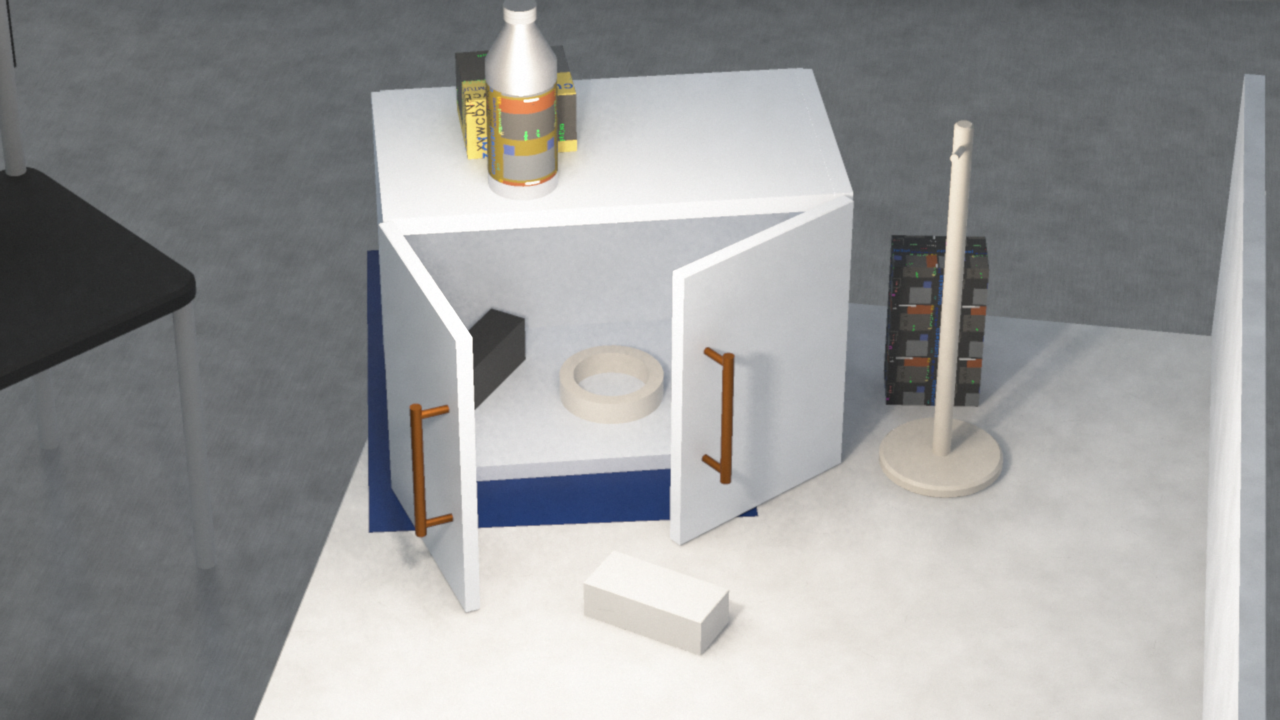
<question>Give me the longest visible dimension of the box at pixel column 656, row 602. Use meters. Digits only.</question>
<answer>0.13</answer>
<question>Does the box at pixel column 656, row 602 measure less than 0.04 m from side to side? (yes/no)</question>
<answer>No</answer>
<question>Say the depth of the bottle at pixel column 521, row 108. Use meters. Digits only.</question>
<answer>2.86</answer>
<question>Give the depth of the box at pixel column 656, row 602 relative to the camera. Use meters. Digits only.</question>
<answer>2.84</answer>
